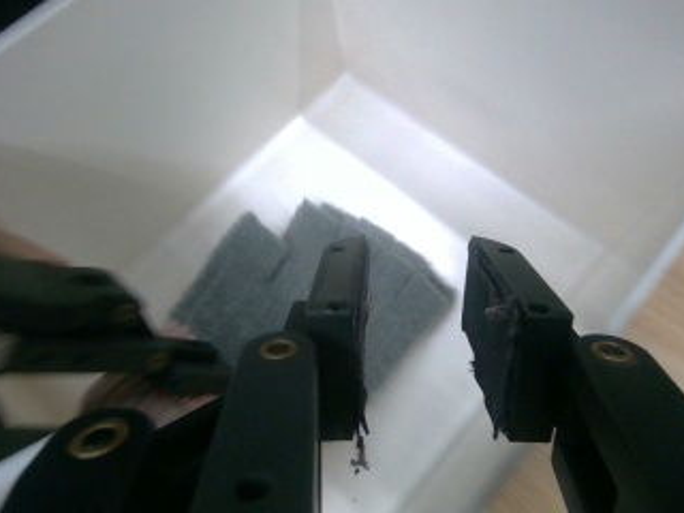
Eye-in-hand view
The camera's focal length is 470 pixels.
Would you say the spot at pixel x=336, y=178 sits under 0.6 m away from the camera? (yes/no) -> Yes.
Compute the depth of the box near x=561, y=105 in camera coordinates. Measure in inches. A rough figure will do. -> 8 in.
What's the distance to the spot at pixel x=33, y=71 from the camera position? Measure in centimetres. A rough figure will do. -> 18 cm.
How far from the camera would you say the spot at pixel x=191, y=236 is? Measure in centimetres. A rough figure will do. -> 29 cm.
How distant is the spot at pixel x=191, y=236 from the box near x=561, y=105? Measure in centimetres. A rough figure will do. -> 21 cm.
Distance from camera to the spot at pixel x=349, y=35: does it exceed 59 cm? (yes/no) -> No.
